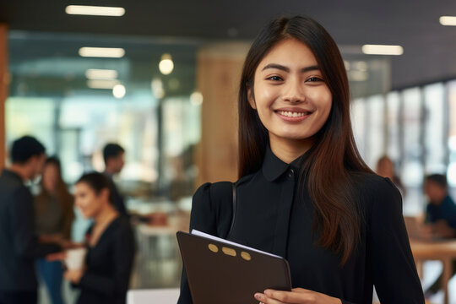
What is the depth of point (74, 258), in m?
3.825
